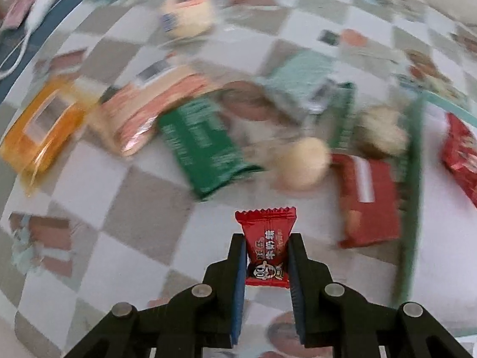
Guess how far the small red candy is from the lens.
1: 12 centimetres 2: 3 centimetres 3: 6 centimetres 4: 1 centimetre
1
The green packet width?
1: 17 centimetres 2: 4 centimetres 3: 8 centimetres 4: 34 centimetres
2
Could you tell me how far apart the checkered tablecloth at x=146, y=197 and the green packet at x=201, y=147 really are?
1: 6 centimetres 2: 11 centimetres
1
Find the distance between the checkered tablecloth and the camera.
1: 79 centimetres 2: 161 centimetres 3: 19 centimetres 4: 39 centimetres
3
